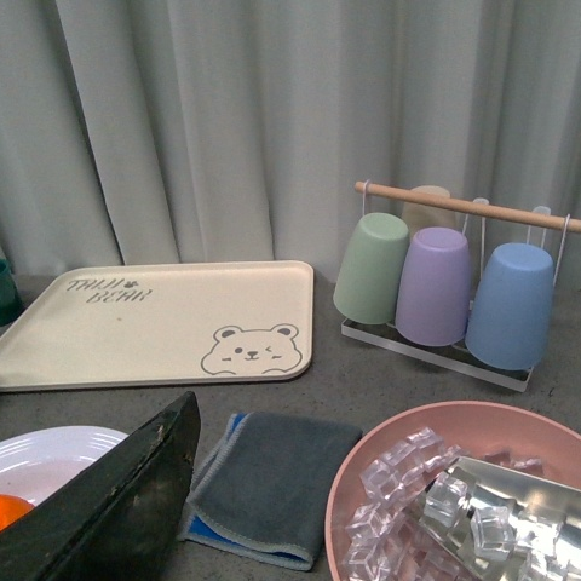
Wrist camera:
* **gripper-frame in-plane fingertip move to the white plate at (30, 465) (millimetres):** left 279 and down 259
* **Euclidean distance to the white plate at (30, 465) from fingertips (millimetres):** 431
